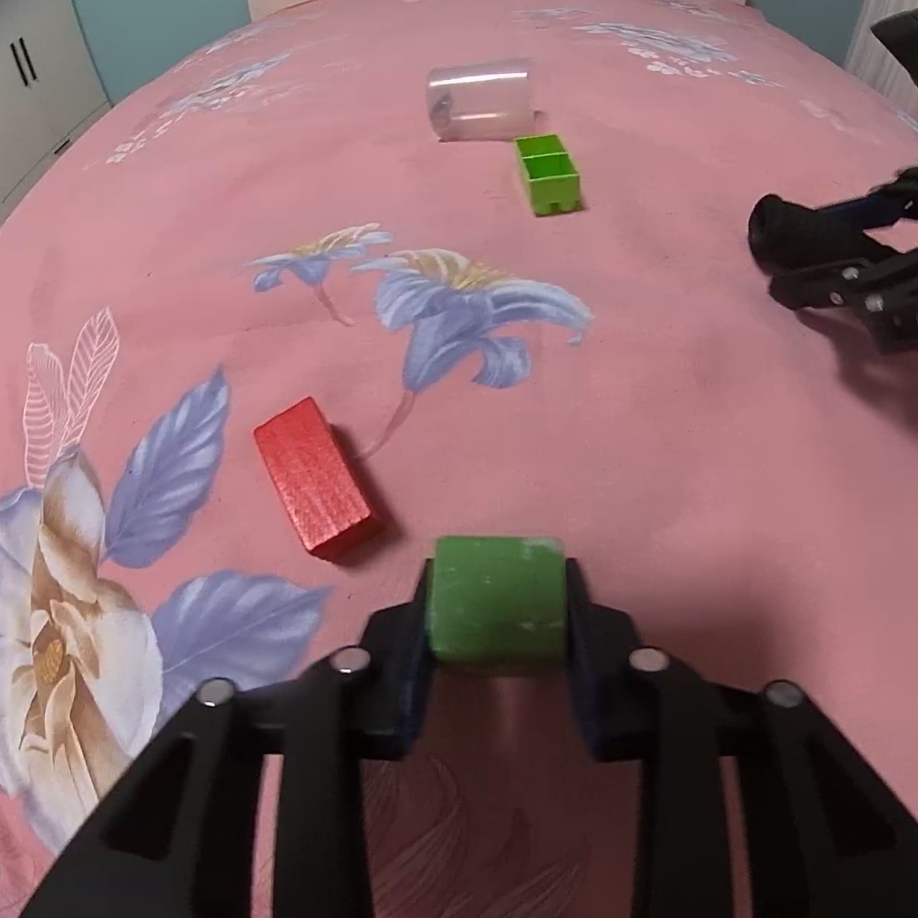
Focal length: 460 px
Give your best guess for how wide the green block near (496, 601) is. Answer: Approximately 3.0 cm
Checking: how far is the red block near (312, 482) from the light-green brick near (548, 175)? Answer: Approximately 15.8 cm
